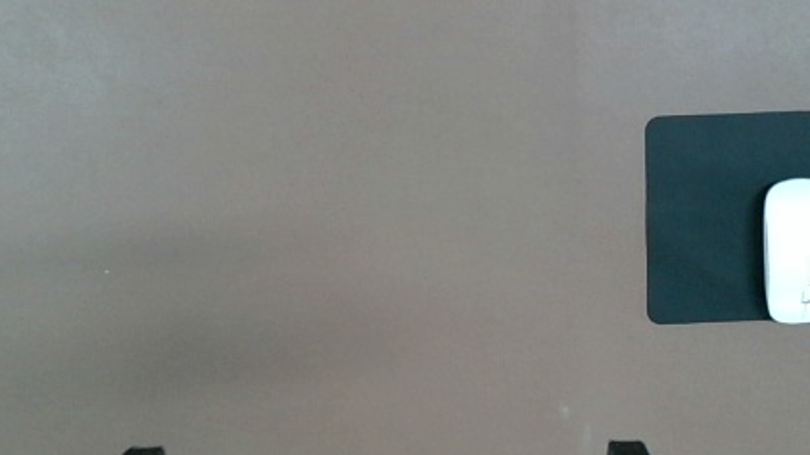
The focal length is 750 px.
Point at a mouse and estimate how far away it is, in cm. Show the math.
Position in the image: (803, 252)
Endpoints: (804, 179), (804, 321)
Span in the image = 321 - 179 = 142 px
True span ~ 10.8 cm
Depth = focal length * true span / span in the image = 750 * 10.8 / 142 = 57.0 cm
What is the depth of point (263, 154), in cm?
56.4
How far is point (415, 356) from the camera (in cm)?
58.2
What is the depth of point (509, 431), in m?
0.589
